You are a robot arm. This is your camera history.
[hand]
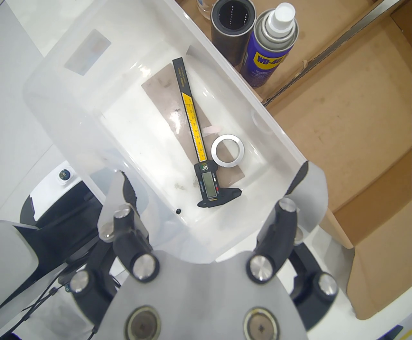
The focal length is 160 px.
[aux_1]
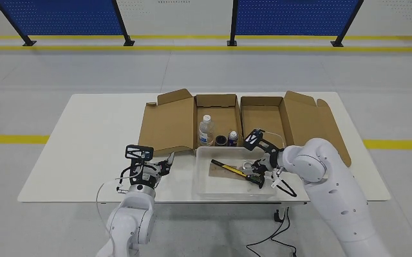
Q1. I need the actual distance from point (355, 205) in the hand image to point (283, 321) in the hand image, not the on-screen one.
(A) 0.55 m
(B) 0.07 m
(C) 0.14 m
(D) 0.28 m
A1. D

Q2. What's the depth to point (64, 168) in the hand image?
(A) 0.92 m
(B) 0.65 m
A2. B

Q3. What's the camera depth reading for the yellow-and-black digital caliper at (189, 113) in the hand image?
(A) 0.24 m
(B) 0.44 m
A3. A

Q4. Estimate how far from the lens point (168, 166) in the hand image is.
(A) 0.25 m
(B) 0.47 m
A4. A

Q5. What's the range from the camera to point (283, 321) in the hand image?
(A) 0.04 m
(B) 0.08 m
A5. A

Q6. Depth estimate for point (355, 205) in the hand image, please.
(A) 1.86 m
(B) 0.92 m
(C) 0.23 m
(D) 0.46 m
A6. C

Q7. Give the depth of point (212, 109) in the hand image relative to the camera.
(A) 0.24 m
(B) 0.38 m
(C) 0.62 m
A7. A

